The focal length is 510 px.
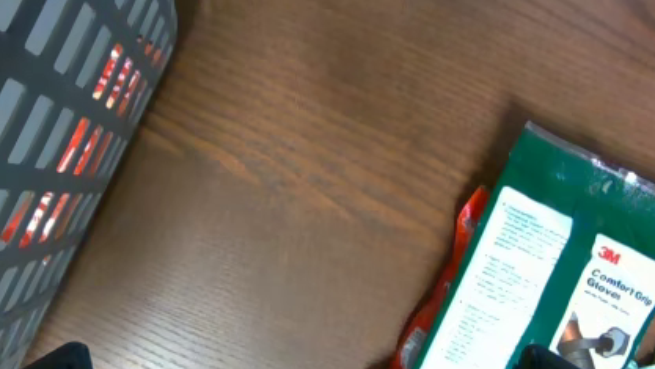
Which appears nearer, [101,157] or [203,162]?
[101,157]

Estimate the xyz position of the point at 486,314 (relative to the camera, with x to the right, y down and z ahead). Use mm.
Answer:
(100, 83, 329)

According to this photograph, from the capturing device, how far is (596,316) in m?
0.337

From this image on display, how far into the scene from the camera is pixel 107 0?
0.626 feet

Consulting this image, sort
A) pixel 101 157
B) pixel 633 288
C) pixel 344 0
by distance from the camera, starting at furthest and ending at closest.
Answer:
pixel 344 0
pixel 633 288
pixel 101 157

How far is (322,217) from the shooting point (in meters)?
0.371

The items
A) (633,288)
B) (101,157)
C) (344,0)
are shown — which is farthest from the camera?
(344,0)

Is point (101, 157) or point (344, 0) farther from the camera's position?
point (344, 0)

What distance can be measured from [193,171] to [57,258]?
0.112 m

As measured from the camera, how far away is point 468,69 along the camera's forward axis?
1.282 feet

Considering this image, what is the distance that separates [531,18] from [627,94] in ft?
0.309

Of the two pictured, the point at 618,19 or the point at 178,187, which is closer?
the point at 178,187

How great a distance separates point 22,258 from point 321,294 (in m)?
0.200

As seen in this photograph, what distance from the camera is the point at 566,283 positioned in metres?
0.335

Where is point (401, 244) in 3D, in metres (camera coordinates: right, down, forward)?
(0.053, 0.044, 0.376)

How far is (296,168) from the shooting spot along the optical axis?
0.372m

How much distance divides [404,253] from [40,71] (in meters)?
0.275

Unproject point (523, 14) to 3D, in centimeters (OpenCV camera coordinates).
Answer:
(14.9, -13.0, 39.8)

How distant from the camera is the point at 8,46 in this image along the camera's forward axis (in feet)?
0.460

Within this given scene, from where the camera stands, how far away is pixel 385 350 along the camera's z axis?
1.212ft

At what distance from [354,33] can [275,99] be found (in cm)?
7.7

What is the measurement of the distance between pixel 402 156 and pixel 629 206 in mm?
152

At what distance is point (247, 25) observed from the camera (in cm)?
37.5
